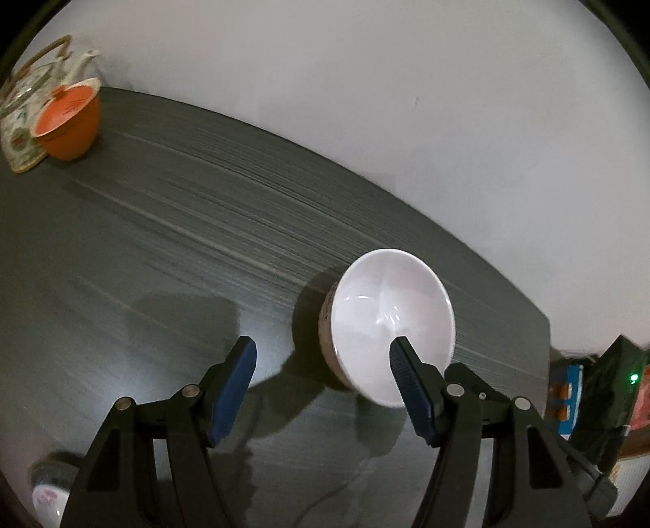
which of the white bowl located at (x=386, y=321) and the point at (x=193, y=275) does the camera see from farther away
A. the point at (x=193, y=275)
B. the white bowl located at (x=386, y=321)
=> B
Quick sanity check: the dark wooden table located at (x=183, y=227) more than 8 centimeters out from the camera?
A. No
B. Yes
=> B
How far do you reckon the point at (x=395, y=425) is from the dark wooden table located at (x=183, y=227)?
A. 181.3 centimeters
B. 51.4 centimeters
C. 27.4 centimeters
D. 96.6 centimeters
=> C
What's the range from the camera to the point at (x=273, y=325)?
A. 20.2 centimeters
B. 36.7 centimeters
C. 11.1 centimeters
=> A
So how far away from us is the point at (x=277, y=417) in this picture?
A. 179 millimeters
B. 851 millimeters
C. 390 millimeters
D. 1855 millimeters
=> A
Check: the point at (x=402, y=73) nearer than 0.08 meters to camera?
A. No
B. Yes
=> A
